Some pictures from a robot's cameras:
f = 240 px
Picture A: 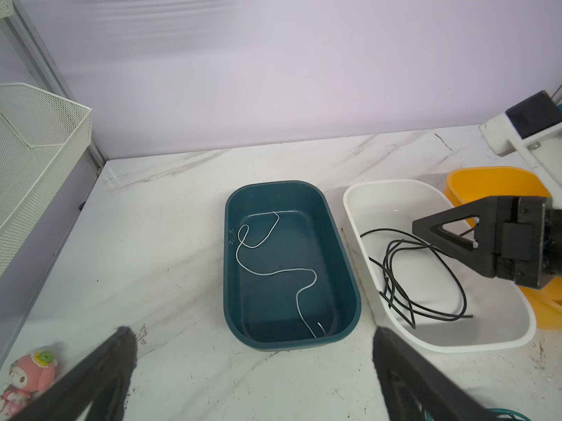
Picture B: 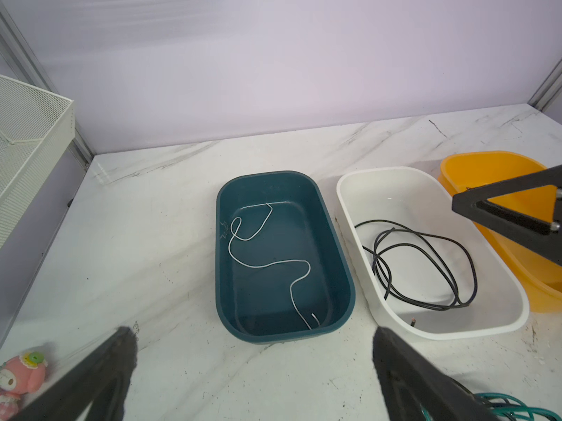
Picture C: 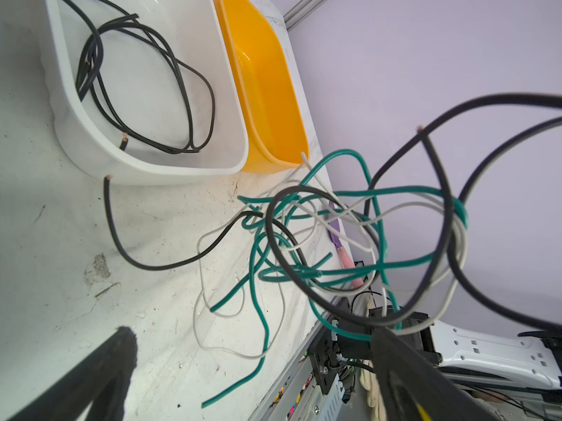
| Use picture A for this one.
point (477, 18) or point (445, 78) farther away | point (445, 78) |
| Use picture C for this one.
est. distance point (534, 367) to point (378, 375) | 45 centimeters |
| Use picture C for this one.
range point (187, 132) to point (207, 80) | 6 centimeters |
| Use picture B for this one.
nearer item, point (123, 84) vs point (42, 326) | point (42, 326) |
